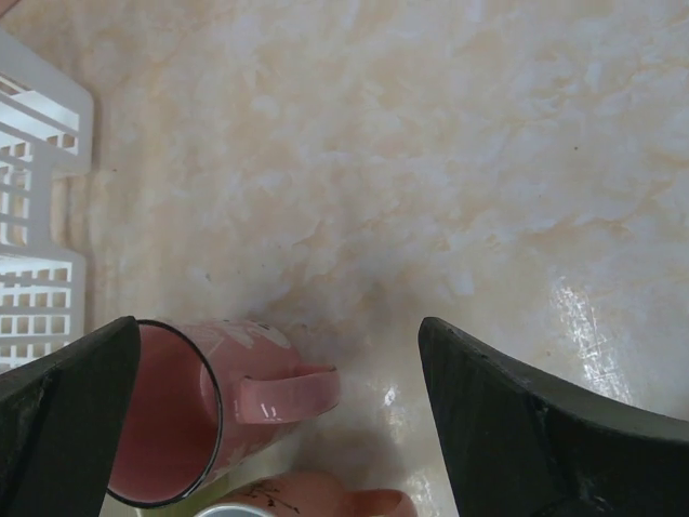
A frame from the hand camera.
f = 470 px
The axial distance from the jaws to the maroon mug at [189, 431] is 1.0in.
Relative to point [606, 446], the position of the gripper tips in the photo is higher.
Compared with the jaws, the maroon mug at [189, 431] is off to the left.
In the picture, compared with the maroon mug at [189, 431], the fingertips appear higher.
